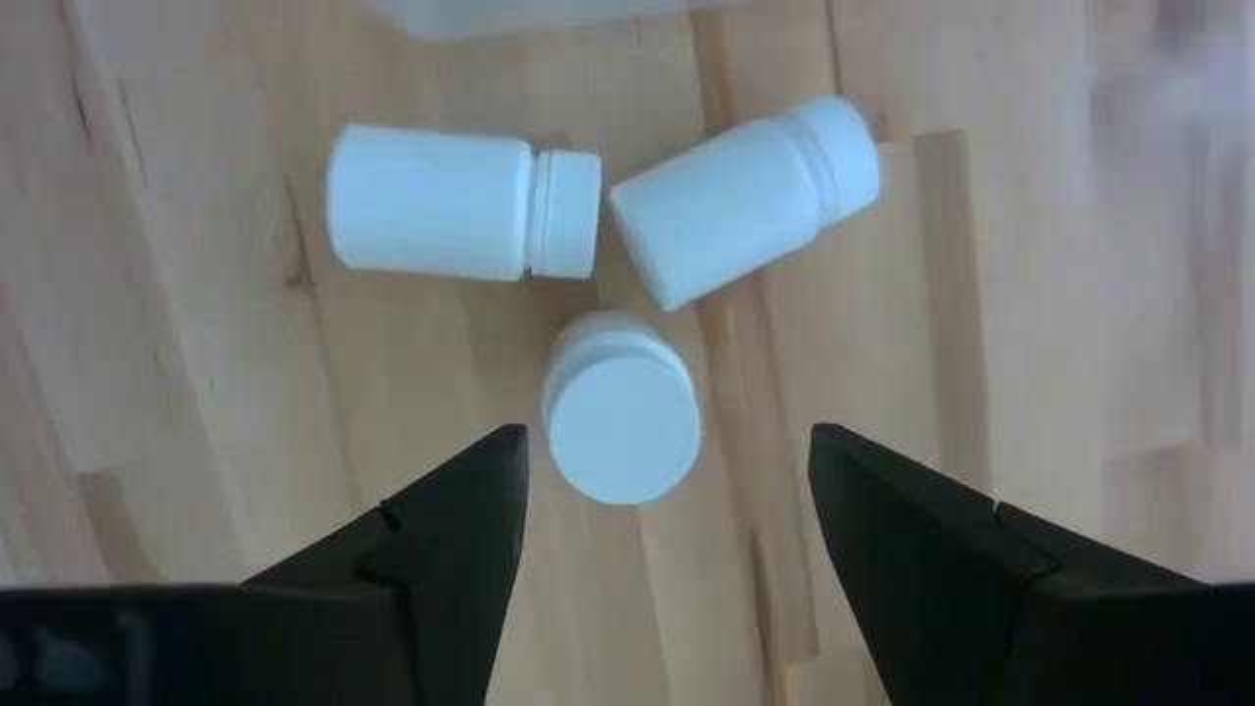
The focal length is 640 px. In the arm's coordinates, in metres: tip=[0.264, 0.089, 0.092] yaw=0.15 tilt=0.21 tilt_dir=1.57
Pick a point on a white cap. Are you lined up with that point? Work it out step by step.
White cap: pixel (620, 399)
Spot straight below the gripper: (664, 404)
Error right in the image ≈ -0.010 m
Error up in the image ≈ 0.001 m
Image right, in the arm's axes = (cos(yaw), sin(yaw)) = (cos(0.15), sin(0.15)) = (0.989, 0.149)
Image up, in the arm's axes = (-sin(yaw), cos(yaw)) = (-0.149, 0.989)
Move = error right · image right + error up · image up = -0.010 · (0.989, 0.149) + 0.001 · (-0.149, 0.989) = (-0.010, -0.001) m
Target = tip + move = (0.264, 0.089) + (-0.010, -0.001) = (0.254, 0.088) m
Length of the move = √((-0.010)² + (-0.001)²) = 0.010 m
Lined up (within 0.02 m)? 0.010 < 0.02, so yes
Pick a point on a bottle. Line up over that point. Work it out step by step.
Bottle: pixel (738, 199)
Spot straight below the gripper: (664, 404)
Error right in the image ≈ 0.022 m
Error up in the image ≈ 0.049 m
Image right, in the arm's axes = (cos(yaw), sin(yaw)) = (cos(0.15), sin(0.15)) = (0.989, 0.149)
Image up, in the arm's axes = (-sin(yaw), cos(yaw)) = (-0.149, 0.989)
Move = error right · image right + error up · image up = 0.022 · (0.989, 0.149) + 0.049 · (-0.149, 0.989) = (0.014, 0.052) m
Target = tip + move = (0.264, 0.089) + (0.014, 0.052) = (0.278, 0.141) m
Length of the move = √(0.014² + 0.052²) = 0.054 m
Lined up before the move (within 0.02 m)? 0.054 ≥ 0.02, so no
